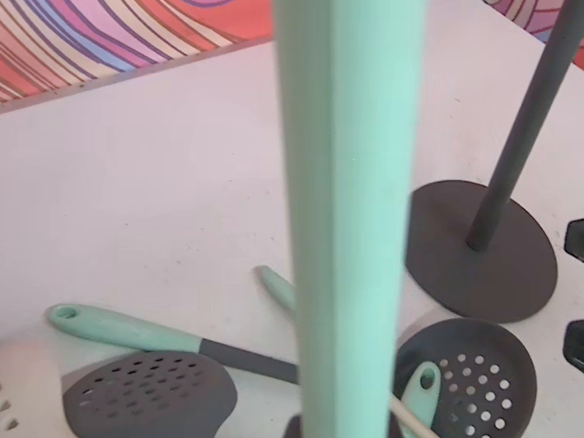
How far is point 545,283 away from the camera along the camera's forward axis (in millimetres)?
453

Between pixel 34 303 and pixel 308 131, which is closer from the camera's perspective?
pixel 308 131

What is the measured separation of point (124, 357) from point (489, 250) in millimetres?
295

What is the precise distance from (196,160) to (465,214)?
249 mm

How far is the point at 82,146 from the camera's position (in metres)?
0.51

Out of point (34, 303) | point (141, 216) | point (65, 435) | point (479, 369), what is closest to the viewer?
point (65, 435)

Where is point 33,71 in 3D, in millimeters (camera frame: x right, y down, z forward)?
(-255, -140, 555)

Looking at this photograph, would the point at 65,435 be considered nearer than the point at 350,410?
No

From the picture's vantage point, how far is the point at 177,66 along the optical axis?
618 mm

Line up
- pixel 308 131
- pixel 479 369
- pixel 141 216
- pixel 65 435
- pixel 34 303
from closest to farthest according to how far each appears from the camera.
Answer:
pixel 308 131, pixel 65 435, pixel 479 369, pixel 34 303, pixel 141 216

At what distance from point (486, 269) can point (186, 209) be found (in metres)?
0.25

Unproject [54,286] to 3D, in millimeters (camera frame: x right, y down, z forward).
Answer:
(-168, 42, 420)

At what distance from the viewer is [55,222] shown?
1.491ft

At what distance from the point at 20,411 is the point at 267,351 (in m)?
0.15

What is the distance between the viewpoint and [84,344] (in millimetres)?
395

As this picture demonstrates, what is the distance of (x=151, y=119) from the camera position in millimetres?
539

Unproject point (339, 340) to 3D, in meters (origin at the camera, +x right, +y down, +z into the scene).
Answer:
(0.005, 0.010, 0.054)

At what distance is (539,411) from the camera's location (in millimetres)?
390

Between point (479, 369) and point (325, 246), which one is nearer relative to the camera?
point (325, 246)

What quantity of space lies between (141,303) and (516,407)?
25.7cm

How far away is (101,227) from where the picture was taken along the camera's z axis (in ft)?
1.49

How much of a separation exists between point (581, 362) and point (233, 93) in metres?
0.44

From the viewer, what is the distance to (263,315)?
0.42 m
